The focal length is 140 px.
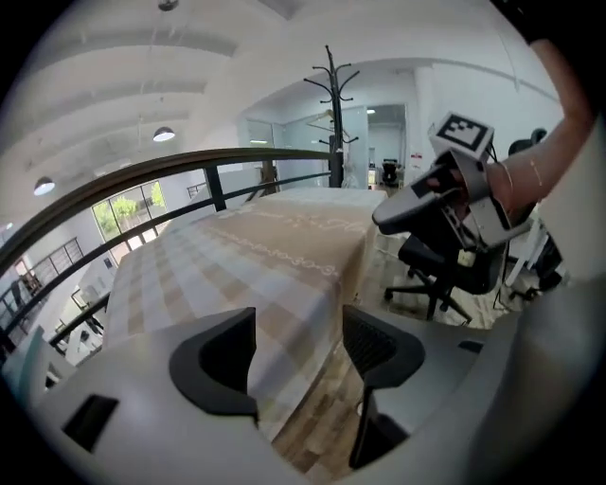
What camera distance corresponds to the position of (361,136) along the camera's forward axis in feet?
9.121

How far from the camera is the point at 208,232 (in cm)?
36.4

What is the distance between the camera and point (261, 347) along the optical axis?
106 mm

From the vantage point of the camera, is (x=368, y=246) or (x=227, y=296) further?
(x=368, y=246)

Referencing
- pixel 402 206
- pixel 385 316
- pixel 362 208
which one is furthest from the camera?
pixel 362 208

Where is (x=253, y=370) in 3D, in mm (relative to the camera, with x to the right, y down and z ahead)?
(-41, 106, 89)

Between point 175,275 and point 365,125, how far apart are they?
3968mm

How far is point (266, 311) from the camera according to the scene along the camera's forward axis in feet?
0.460

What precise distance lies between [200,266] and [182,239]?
21.9cm

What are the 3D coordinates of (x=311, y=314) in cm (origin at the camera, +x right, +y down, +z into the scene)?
(0.8, 7.6, 13.9)

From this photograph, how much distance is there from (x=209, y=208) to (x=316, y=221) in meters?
0.587

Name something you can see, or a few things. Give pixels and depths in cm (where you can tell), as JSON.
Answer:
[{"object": "checked cloth", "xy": [275, 256], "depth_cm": 23.2}, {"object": "coat stand", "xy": [334, 104]}]

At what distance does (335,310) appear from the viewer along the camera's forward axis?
18.6 cm

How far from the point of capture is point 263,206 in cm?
55.9

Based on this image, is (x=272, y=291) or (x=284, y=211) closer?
(x=272, y=291)

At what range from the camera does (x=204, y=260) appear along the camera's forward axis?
0.236m

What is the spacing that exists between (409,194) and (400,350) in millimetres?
162

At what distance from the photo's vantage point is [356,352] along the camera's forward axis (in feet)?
0.234
